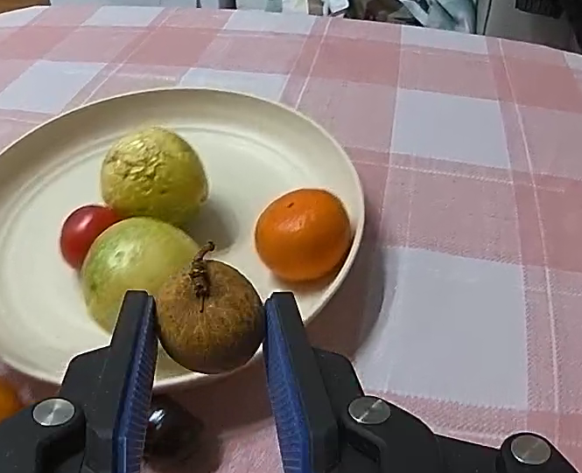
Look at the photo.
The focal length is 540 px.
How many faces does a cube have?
A cube has six faces.
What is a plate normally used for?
It is used for holding or serving food.
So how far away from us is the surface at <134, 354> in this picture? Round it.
about 10 centimetres
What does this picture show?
A gripper is holding a round brown fruit by a cream plate with other fruit on a table covered in a pink and white checked cloth.
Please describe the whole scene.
A table is covered with a pink and white checked cloth, and a cream plate on it holds an orange fruit, a small red one and two yellowish-green ones. In front of the plate, the dark jaws of a gripper hold a round brown fruit with a dry stem. A dark, shiny object sits on the cloth beneath the gripper, and part of something orange shows at the left edge.
